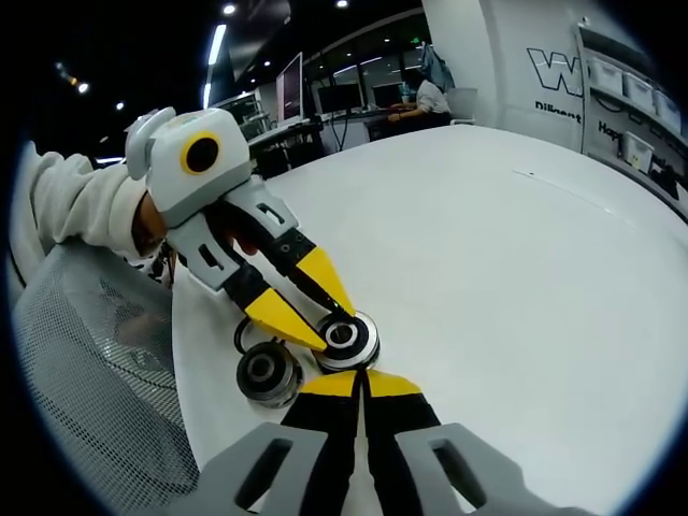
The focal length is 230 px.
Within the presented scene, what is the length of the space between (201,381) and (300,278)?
0.120 metres

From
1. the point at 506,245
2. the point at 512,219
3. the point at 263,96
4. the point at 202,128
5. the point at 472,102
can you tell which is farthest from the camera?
the point at 263,96

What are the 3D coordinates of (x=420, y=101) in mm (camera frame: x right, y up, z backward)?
(607, 1464, -1598)

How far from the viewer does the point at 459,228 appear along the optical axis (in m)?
0.220

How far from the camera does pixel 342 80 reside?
2.943 meters

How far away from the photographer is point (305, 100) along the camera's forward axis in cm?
54.5

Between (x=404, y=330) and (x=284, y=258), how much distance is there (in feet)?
0.297

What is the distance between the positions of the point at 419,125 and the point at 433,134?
1.328 metres

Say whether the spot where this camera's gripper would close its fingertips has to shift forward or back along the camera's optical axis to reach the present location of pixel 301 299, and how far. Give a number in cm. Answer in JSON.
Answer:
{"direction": "forward", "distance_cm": 6.1}

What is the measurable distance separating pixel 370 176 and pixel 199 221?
0.322m

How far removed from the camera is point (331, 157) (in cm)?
58.0

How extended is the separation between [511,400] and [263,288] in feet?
0.510

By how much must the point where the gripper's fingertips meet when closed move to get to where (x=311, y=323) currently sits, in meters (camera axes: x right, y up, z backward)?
(-0.035, 0.018, -0.039)

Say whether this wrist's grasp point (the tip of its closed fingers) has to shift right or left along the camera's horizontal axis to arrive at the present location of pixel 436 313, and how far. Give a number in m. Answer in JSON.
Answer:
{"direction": "right", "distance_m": 0.054}

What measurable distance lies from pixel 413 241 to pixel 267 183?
1.426 feet

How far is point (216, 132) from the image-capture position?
9.6 centimetres

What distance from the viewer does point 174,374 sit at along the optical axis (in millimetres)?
139

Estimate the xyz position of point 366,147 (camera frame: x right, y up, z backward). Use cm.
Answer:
(3.7, 34.0, -60.1)

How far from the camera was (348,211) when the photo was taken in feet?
0.963

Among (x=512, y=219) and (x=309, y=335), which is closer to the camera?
(x=309, y=335)

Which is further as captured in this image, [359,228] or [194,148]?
[359,228]

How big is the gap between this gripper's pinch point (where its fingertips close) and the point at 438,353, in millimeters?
49

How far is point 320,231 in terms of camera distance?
0.265 metres

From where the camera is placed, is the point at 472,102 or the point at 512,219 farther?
the point at 472,102

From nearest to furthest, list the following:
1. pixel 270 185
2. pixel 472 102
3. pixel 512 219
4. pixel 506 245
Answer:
pixel 506 245 < pixel 512 219 < pixel 270 185 < pixel 472 102

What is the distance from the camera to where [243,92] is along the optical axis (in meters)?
2.872

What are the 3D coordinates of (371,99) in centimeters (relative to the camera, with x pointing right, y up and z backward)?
(27.2, 246.9, -274.9)
